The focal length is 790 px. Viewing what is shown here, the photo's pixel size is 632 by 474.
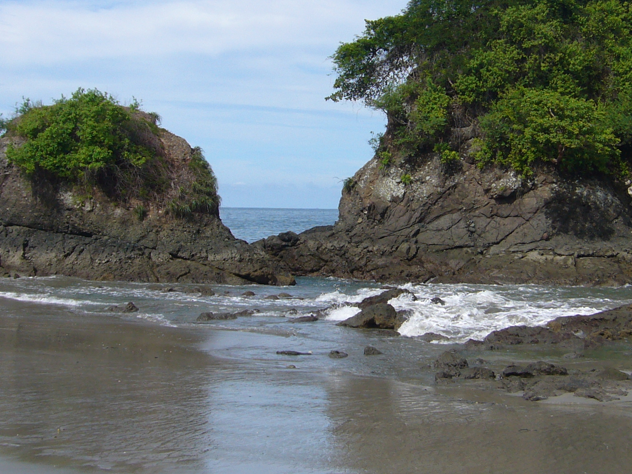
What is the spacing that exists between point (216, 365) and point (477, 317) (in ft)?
20.5

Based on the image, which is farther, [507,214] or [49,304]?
[507,214]

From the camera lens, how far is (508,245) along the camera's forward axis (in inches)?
1027

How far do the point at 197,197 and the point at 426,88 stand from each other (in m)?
9.08

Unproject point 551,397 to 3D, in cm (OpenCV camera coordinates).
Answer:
(255, 173, 853)

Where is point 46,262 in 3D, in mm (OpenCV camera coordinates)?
(-8248, 720, 25630)

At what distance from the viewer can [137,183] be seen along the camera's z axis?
2743 cm

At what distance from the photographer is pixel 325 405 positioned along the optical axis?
8213mm

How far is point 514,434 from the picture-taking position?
7.00 metres

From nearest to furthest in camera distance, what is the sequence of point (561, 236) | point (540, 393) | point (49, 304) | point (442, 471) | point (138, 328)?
point (442, 471) < point (540, 393) < point (138, 328) < point (49, 304) < point (561, 236)

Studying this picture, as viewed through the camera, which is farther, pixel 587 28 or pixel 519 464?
pixel 587 28

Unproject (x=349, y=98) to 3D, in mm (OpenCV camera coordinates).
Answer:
(1290, -5377, 30447)

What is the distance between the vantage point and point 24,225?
2658 centimetres

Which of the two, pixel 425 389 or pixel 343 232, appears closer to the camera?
pixel 425 389

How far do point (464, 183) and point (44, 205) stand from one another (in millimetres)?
14038

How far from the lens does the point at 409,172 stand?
28813mm

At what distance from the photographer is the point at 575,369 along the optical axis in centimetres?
1020

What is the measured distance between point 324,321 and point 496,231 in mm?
12510

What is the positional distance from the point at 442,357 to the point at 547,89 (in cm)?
1826

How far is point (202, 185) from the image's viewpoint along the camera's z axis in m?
28.2

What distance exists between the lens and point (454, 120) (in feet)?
93.8

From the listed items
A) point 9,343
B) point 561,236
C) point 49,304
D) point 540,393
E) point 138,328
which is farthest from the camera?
point 561,236

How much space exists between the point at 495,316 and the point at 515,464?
30.7ft
